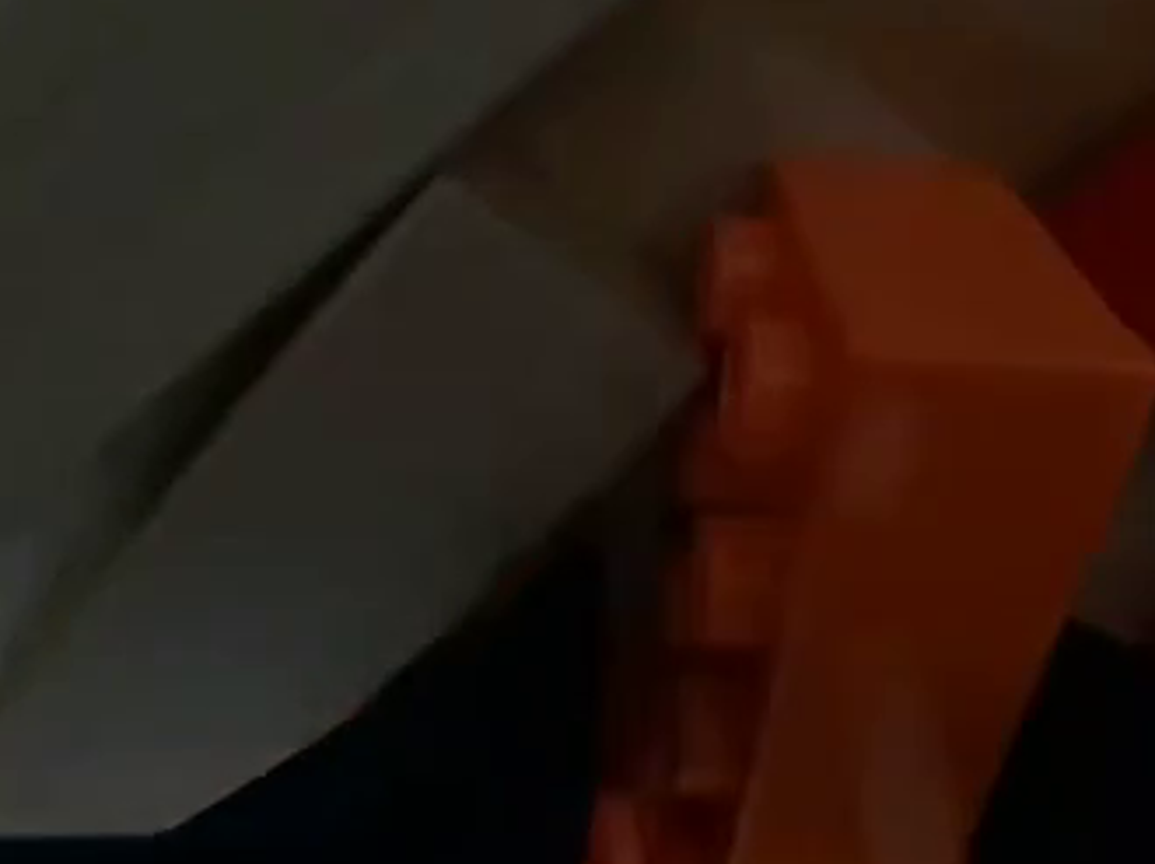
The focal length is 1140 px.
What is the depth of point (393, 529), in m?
0.088
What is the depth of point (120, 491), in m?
0.100
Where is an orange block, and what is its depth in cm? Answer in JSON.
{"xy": [911, 456], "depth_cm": 6.8}
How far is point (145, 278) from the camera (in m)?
0.075
